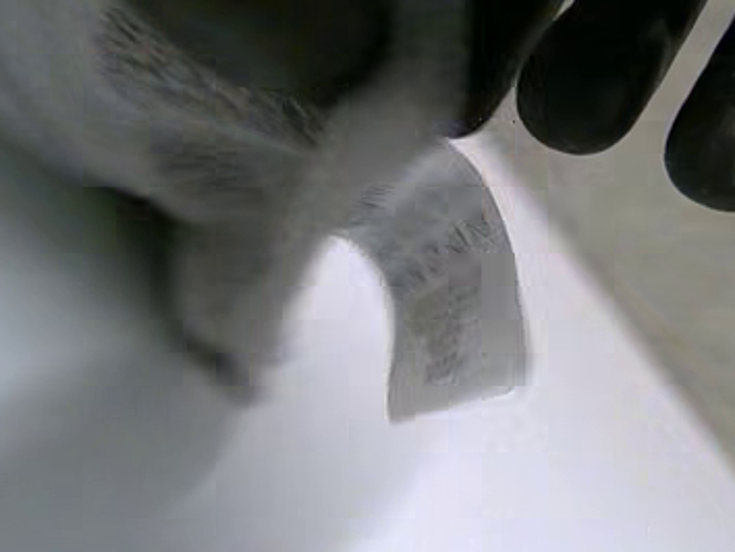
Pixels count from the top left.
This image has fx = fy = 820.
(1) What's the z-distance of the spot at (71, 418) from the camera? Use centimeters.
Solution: 26.0
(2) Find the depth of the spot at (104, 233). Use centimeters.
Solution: 31.1
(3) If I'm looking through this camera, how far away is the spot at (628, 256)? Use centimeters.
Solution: 63.7
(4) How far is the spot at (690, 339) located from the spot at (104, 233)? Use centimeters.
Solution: 47.5
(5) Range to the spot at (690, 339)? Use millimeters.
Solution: 627
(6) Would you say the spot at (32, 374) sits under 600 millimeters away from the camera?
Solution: yes
